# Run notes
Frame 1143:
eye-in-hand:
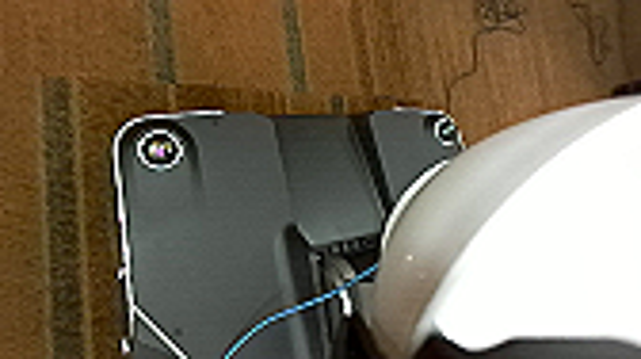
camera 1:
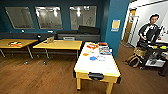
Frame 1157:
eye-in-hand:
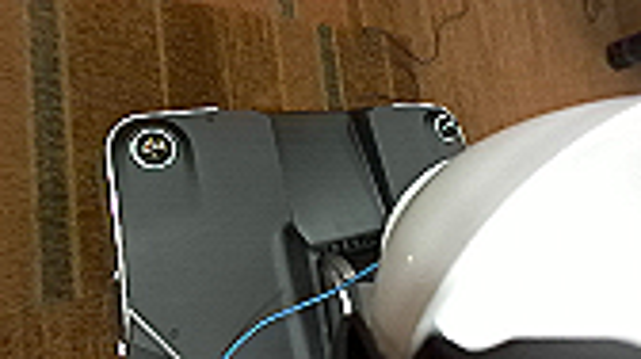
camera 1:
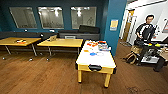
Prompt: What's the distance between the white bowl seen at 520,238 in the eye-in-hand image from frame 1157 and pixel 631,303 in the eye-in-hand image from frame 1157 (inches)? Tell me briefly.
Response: They're about 2.3 in apart.

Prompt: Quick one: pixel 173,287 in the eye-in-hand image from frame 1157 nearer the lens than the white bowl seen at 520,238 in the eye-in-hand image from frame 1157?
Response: no

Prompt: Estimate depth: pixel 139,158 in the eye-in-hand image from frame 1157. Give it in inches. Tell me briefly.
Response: Close to 17.4 in.

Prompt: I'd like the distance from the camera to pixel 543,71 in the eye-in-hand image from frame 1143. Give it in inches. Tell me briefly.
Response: It's 57.0 in away.

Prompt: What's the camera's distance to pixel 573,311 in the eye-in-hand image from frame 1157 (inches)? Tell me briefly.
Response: 6.1 in or so.

